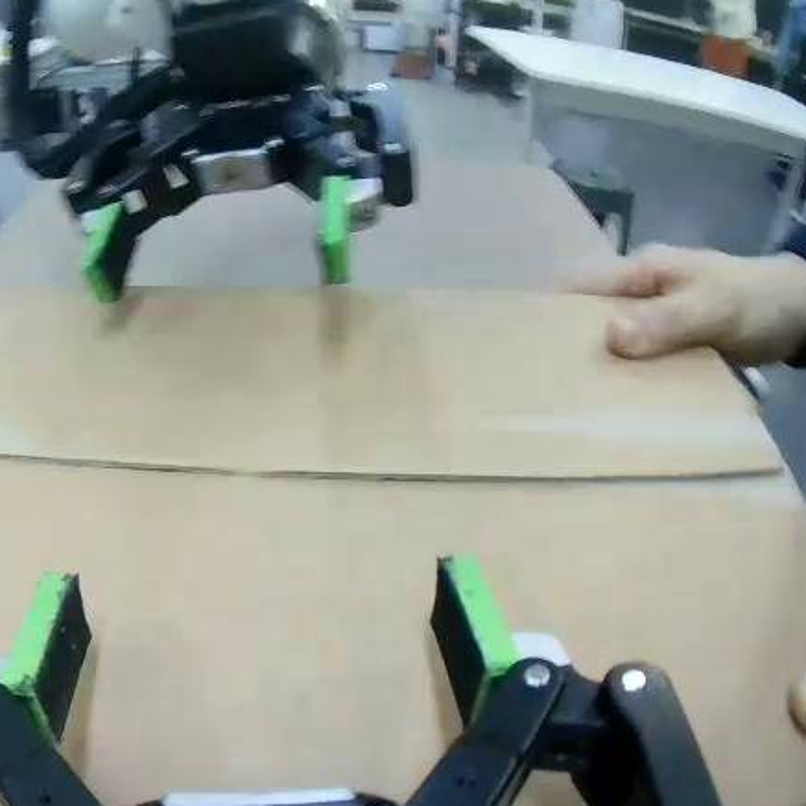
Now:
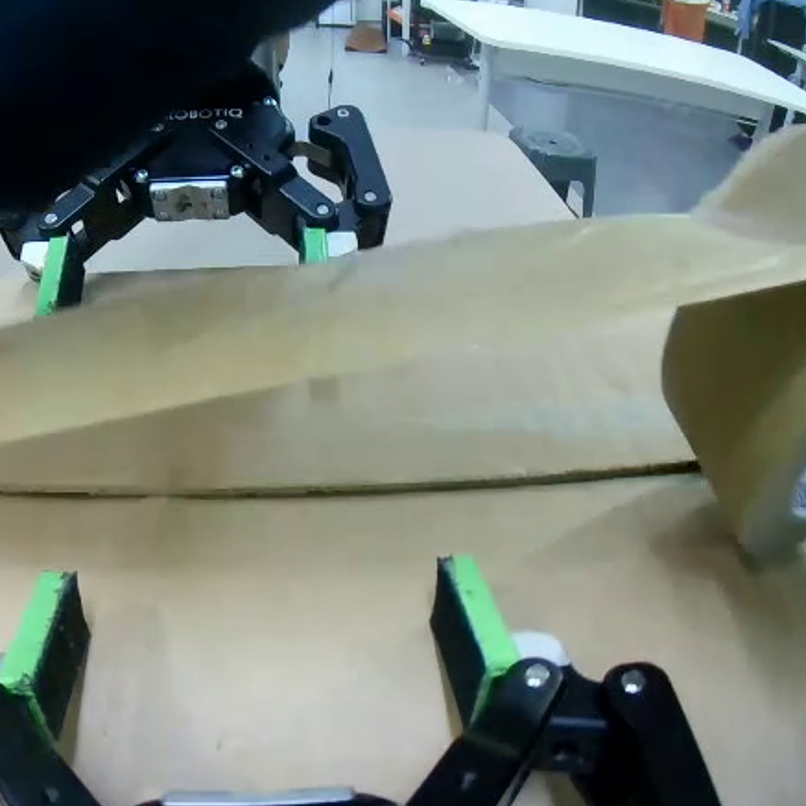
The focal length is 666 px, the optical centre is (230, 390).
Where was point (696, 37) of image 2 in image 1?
[735, 72]
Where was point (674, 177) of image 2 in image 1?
[711, 213]
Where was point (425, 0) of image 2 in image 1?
[471, 30]
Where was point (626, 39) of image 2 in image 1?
[666, 74]
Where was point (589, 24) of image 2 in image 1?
[629, 58]
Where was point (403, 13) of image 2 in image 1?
[449, 41]
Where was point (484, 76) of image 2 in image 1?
[528, 107]
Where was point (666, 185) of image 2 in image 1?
[704, 220]
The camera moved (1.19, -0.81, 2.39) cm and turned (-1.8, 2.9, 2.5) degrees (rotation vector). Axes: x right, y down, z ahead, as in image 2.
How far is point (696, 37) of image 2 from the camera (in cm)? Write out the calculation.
In image 1: (735, 72)
Lens distortion: too large to triangulate
Depth ≈ 386.0 cm
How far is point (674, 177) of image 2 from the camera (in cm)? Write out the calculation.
In image 1: (711, 213)
Lens distortion: too large to triangulate
Depth ≈ 266.3 cm
